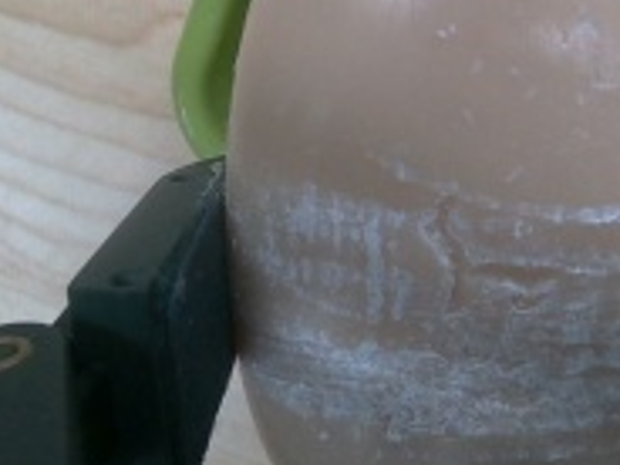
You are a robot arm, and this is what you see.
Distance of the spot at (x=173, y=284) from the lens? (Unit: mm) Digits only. 70
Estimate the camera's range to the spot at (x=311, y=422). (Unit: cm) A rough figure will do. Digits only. 8
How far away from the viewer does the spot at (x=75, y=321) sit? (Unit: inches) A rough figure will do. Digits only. 3
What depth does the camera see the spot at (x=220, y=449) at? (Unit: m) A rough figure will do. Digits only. 0.22
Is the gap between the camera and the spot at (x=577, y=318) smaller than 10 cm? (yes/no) yes
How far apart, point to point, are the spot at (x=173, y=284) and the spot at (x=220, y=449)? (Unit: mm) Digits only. 157
